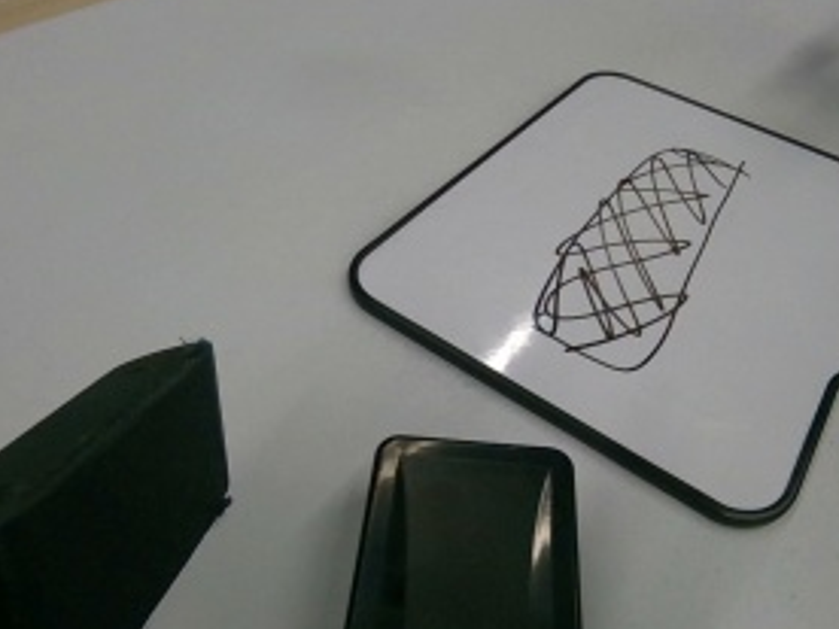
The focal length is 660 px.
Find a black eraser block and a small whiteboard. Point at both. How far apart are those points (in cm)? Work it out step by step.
Black eraser block: pixel (463, 603), depth ≈ 13.8 cm
Small whiteboard: pixel (633, 268), depth ≈ 25.1 cm
Gap in the image plane ≈ 10.0 cm
Depth gap = 25.1 - 13.8 = 11.3 cm
Total distance = √(gap in the image plane² + depth gap²) = √(10.0² + 11.3²) = 15.1 cm
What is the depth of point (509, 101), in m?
0.33
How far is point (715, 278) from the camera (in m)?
0.25
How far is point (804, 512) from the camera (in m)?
0.19
